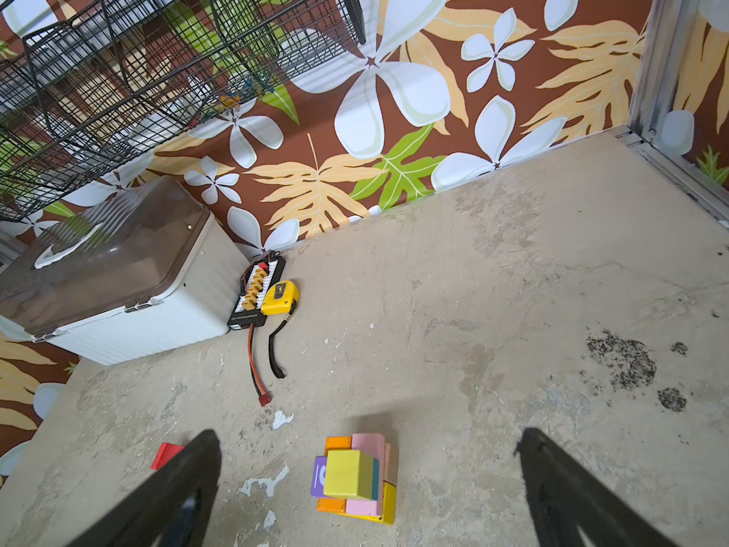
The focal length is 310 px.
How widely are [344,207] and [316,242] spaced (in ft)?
0.283

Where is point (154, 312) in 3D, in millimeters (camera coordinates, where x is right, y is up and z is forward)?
(-323, -57, 477)

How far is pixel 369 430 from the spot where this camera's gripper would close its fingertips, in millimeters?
278

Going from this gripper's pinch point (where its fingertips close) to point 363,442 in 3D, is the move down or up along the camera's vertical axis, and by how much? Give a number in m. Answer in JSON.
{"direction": "down", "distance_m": 0.103}

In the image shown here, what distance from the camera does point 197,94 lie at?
0.443m

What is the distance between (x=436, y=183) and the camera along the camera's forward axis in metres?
0.576

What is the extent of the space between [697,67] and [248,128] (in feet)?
2.091

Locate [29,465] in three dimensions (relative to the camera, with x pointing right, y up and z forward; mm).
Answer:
(-585, -313, 544)

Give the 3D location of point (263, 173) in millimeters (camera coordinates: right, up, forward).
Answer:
(-184, 170, 562)

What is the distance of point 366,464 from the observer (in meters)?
0.251

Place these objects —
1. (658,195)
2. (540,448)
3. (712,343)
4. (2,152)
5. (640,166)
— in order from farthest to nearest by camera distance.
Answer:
1. (2,152)
2. (640,166)
3. (658,195)
4. (712,343)
5. (540,448)

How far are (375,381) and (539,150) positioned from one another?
46.2 centimetres

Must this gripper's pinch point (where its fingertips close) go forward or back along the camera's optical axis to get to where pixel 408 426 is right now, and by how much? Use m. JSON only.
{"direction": "forward", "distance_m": 0.240}

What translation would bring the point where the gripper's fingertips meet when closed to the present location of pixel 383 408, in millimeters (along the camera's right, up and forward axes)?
(23, -96, 262)

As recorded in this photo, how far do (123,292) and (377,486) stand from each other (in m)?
0.431

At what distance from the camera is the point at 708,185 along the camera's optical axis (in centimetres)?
40.1

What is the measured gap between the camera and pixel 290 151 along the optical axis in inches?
21.05

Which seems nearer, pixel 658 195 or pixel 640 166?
pixel 658 195

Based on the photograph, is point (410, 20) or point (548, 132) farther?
point (548, 132)

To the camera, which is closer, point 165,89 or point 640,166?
point 640,166

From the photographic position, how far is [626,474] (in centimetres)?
24.6

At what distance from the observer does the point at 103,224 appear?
463 millimetres

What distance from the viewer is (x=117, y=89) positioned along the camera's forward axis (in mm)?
456

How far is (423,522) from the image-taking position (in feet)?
0.917

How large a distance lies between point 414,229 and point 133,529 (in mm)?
490

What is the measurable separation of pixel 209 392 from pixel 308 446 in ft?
0.679

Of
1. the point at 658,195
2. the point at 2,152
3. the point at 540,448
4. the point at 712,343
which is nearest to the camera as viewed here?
the point at 540,448
